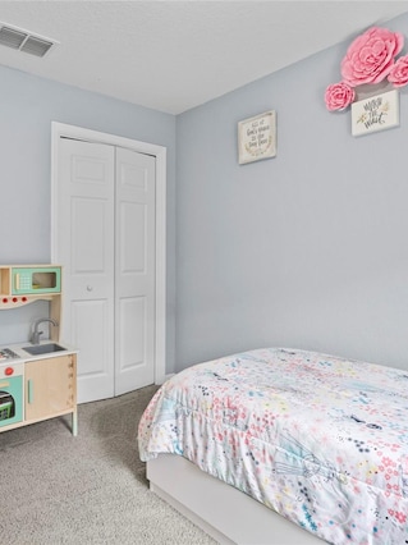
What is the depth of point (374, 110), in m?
2.23
